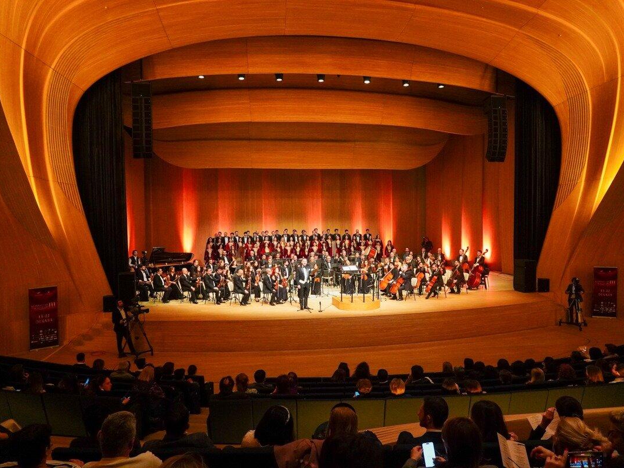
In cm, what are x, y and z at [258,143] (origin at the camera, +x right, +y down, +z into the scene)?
(-168, -284, 1578)

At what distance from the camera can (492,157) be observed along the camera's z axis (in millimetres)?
11408

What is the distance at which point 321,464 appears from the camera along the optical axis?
156 cm

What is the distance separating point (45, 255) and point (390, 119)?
29.9 feet

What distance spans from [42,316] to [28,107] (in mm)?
3716

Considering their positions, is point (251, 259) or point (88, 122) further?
point (251, 259)

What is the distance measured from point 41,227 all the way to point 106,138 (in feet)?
9.05

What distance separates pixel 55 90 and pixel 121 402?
7.94 metres

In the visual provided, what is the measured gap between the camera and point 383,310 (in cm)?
991

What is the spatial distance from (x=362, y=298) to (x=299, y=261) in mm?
1894

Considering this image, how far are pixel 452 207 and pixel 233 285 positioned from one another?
9858 millimetres

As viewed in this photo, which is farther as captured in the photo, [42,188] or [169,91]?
[169,91]

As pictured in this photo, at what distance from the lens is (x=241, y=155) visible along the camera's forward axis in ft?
51.8

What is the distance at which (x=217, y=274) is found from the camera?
37.7 feet

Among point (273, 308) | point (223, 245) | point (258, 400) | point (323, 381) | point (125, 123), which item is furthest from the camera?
point (223, 245)

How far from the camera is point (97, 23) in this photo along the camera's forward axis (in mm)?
8967

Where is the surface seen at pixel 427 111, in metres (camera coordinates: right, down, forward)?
(3.29, -3.48, 14.23)

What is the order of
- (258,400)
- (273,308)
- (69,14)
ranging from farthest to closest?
(273,308), (69,14), (258,400)

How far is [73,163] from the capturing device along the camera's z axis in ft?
34.3

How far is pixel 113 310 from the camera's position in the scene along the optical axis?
9.47 metres

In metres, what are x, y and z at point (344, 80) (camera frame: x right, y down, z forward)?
(0.89, -4.15, 13.56)

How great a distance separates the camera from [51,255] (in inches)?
361

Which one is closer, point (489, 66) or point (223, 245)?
point (489, 66)
